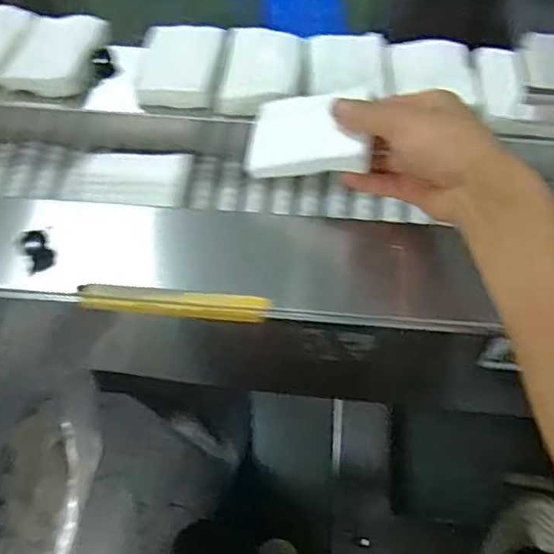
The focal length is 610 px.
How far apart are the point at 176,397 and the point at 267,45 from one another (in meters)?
0.52

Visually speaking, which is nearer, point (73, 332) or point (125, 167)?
point (125, 167)

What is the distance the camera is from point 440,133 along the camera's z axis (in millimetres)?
406

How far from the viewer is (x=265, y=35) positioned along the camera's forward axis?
0.60 metres

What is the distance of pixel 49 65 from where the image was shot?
0.59 m

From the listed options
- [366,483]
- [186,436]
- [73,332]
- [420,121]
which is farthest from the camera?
[366,483]

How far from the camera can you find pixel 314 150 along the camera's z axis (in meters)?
0.48

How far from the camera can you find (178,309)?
0.45 m

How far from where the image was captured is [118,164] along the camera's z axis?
1.978 ft

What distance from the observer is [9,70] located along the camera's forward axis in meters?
0.59

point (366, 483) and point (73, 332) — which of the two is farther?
point (366, 483)

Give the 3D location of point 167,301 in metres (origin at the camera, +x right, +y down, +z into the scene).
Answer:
(-0.083, 0.018, 0.457)

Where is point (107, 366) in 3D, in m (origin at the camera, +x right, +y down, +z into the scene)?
(-0.198, 0.104, 0.704)

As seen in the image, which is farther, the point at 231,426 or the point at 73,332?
the point at 231,426

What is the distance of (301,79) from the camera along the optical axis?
0.57 meters

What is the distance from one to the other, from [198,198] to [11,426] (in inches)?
25.32

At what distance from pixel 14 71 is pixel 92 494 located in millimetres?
430

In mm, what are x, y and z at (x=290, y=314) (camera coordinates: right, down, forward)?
(10, 28, 455)

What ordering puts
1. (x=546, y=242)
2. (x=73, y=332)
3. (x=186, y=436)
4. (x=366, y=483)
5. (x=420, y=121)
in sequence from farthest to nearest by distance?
(x=366, y=483) → (x=186, y=436) → (x=73, y=332) → (x=420, y=121) → (x=546, y=242)

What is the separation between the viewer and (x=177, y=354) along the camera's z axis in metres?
0.73

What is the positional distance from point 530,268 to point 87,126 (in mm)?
487

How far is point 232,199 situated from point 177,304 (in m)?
0.18

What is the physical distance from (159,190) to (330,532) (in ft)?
2.65
